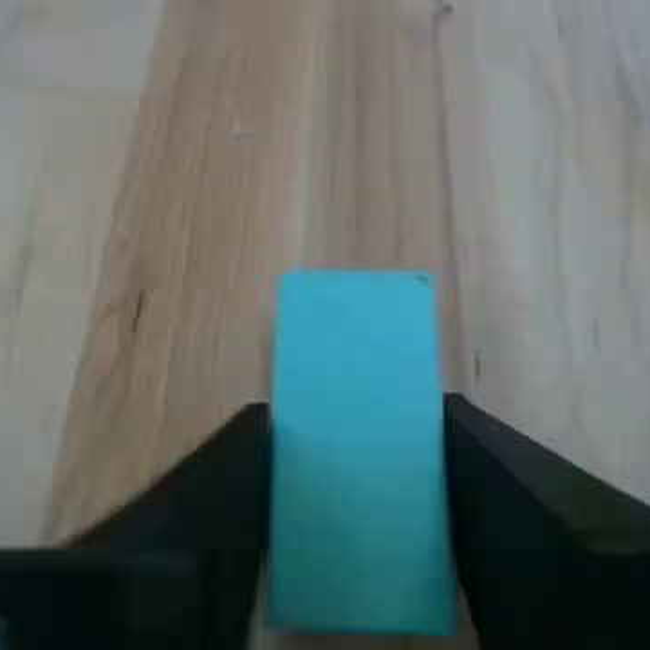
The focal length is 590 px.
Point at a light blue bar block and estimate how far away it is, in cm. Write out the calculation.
Location: (362, 578)
Edge pixels: (275, 453), (443, 453)
Apparent span = 443 - 275 = 168 px
Physical span ~ 2.5 cm
Distance = focal length * physical span / apparent span = 590 * 2.5 / 168 = 8.8 cm
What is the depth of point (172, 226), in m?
0.12
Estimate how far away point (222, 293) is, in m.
0.11
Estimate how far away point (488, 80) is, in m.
0.13
